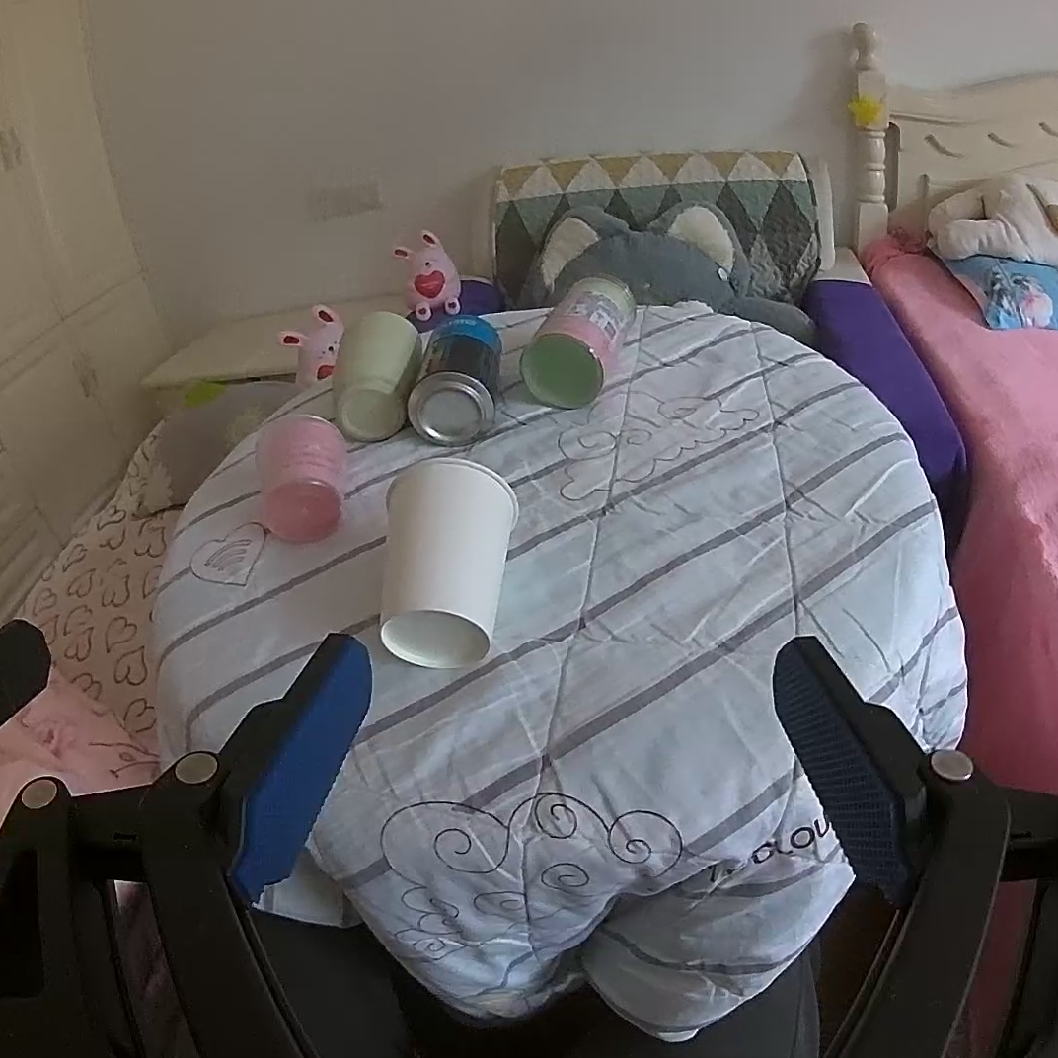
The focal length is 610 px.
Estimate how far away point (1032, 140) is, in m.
0.899
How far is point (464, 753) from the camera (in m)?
0.250
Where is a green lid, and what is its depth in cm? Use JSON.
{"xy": [561, 372], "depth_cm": 46.6}
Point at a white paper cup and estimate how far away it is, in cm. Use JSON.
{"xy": [451, 509], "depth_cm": 29.7}
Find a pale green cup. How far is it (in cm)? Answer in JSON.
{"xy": [380, 349], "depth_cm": 47.9}
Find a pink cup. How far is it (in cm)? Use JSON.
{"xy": [297, 447], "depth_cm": 38.1}
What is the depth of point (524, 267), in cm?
121.2
